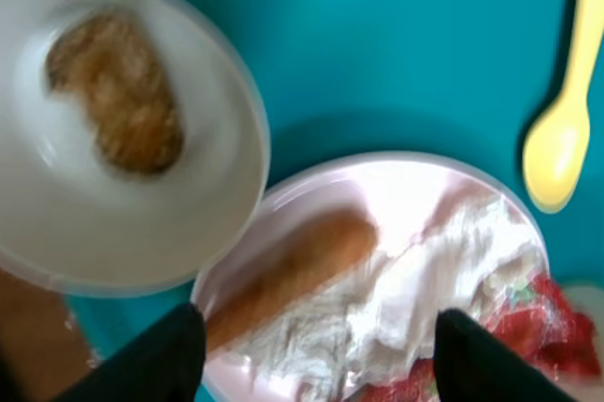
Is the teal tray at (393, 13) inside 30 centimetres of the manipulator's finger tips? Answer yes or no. yes
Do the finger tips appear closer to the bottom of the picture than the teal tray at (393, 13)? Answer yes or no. Yes.
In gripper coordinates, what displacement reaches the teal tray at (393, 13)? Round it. The TCP reaches the teal tray at (393, 13) after a tool-frame translation of 3 centimetres to the right, 4 centimetres up and 13 centimetres forward.
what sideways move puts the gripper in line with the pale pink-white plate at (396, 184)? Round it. To line the gripper up with the pale pink-white plate at (396, 184), it needs to move 4 centimetres to the right.
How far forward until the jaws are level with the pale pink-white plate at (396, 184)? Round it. Looking down the gripper's axis, the fingertips are behind the pale pink-white plate at (396, 184) by 11 centimetres.
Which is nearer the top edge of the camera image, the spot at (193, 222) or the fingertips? The spot at (193, 222) is nearer the top of the camera image than the fingertips.
